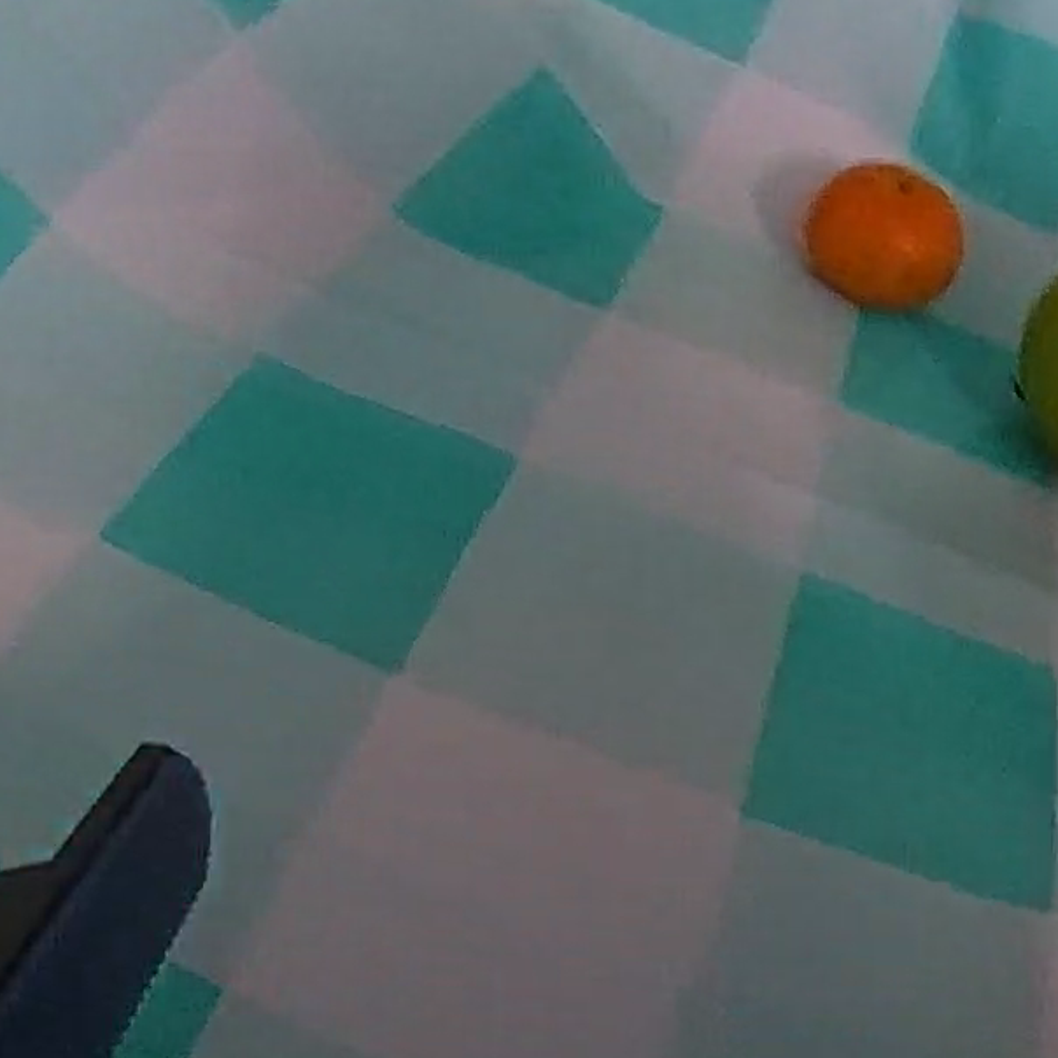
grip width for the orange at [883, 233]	4.0 cm
